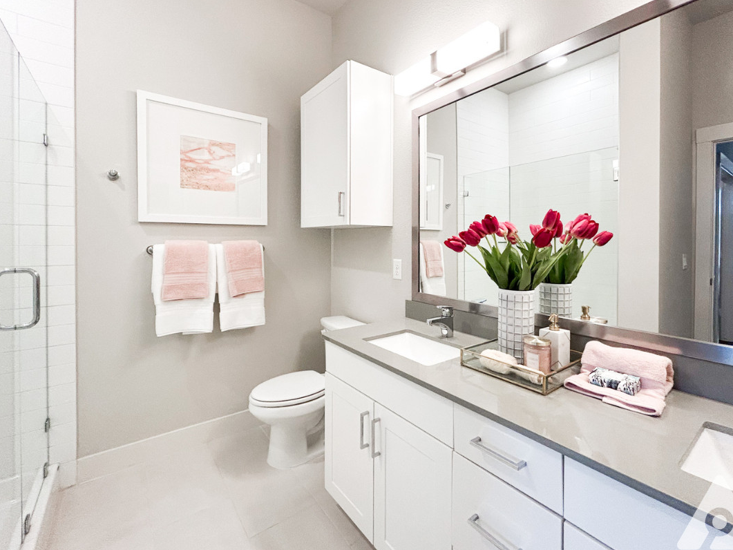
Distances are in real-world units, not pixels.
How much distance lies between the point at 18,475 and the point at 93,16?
206cm

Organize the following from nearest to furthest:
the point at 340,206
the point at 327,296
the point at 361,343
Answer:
the point at 361,343, the point at 340,206, the point at 327,296

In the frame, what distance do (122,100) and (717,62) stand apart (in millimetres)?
2401

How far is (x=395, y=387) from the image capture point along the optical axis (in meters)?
1.17

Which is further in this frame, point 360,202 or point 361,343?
point 360,202

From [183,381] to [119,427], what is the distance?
36cm

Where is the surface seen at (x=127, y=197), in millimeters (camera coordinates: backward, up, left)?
(-1864, 411, 1263)

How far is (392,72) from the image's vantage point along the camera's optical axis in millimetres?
1932

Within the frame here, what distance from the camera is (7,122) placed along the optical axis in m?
1.21

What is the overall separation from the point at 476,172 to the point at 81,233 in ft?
6.38

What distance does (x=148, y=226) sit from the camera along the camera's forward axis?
193 centimetres

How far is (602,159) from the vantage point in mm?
1099

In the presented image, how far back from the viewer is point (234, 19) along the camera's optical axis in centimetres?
211

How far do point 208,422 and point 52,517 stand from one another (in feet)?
2.44

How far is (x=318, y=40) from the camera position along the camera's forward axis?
2439mm

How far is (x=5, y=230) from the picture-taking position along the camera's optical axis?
1204 millimetres

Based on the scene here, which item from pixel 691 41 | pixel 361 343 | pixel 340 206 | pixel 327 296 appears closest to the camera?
pixel 691 41

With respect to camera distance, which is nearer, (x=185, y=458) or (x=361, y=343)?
(x=361, y=343)

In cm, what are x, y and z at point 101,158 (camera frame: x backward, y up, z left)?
(-179, 59, 135)

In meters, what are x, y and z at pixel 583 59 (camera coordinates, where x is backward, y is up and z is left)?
(-1.14, 0.72, -0.73)

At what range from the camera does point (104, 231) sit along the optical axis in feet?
5.99

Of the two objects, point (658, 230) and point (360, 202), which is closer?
point (658, 230)

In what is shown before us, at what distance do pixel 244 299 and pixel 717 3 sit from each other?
2.21 m
